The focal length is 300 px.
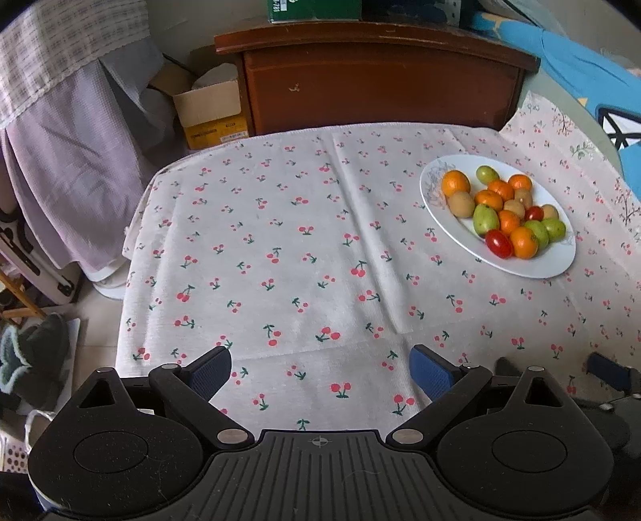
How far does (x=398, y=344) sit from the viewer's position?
0.21m

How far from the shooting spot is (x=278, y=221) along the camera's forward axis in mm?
291

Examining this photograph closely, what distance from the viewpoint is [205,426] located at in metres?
0.06

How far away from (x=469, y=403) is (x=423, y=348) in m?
0.06

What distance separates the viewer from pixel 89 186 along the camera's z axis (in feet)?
1.31

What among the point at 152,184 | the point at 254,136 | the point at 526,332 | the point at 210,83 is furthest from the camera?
the point at 210,83

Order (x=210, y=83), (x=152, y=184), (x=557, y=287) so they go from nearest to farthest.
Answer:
(x=557, y=287), (x=152, y=184), (x=210, y=83)

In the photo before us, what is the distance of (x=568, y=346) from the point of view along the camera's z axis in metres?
0.19

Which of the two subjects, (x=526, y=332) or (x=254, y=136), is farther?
(x=254, y=136)

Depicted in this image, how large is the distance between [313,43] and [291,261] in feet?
0.93

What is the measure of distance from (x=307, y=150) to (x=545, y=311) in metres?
0.33

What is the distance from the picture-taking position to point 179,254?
26.7cm

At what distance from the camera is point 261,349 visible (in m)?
0.21

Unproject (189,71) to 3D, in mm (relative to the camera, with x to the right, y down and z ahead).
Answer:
(-340, -529, 581)

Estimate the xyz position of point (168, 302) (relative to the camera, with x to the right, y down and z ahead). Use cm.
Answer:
(-13.2, 2.3, 23.5)

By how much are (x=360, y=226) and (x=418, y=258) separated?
64 mm

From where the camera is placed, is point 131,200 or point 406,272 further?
point 131,200

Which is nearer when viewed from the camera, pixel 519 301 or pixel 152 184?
pixel 519 301

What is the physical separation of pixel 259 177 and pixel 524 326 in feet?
1.05

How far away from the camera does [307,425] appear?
17.8 centimetres

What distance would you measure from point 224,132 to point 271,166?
0.807 ft

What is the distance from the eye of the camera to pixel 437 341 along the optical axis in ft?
0.69

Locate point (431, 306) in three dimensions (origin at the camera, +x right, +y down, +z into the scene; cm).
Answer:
(8.9, 2.4, 23.0)
